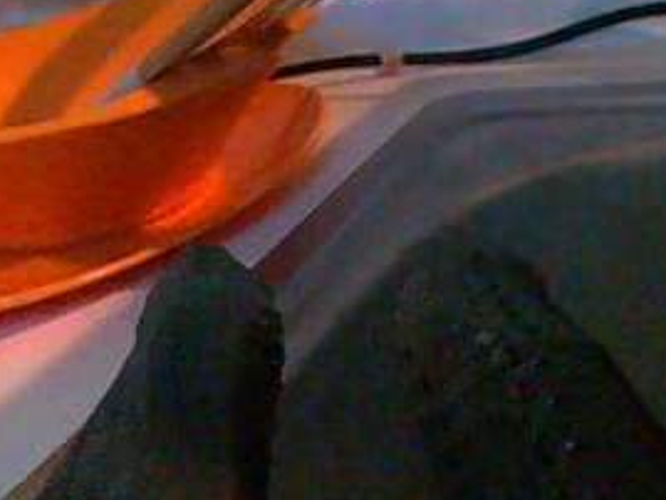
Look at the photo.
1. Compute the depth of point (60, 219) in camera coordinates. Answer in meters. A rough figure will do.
0.31
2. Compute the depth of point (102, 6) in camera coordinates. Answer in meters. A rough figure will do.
0.42
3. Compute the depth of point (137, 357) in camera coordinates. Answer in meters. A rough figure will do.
0.08
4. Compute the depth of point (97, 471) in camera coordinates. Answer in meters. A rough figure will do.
0.07
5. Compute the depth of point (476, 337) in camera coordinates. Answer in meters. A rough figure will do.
0.08
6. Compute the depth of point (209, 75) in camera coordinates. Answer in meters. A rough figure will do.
0.28
